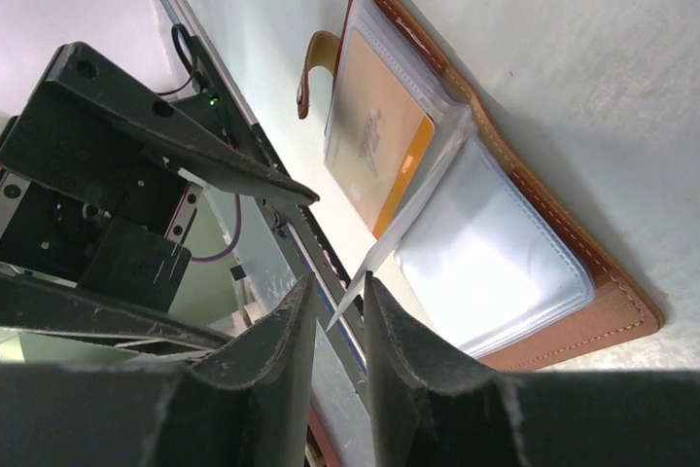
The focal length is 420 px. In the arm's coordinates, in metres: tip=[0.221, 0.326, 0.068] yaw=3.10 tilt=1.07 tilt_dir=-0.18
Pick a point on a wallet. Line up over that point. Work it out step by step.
Wallet: at (622, 316)
Where the gripper would land: (446, 235)
Error right in the image ≈ 0.063 m
Error up in the image ≈ 0.018 m, ignoring height (the point only appears below the landing spot because of the viewpoint)
Image right, in the arm's axes = (cos(yaw), sin(yaw)) = (cos(3.10), sin(3.10)) = (-0.999, 0.042)
Image up, in the arm's axes = (-sin(yaw), cos(yaw)) = (-0.042, -0.999)
Move = error right × image right + error up × image up = 0.063 × (-0.999, 0.042) + 0.018 × (-0.042, -0.999) = (-0.064, -0.015) m
New position = tip + move = (0.221, 0.326) + (-0.064, -0.015) = (0.157, 0.311) m
Distance to move = √((-0.064)² + (-0.015)²) = 0.066 m
Lined up to begin with (within 0.02 m)? 0.066 ≥ 0.02, so no
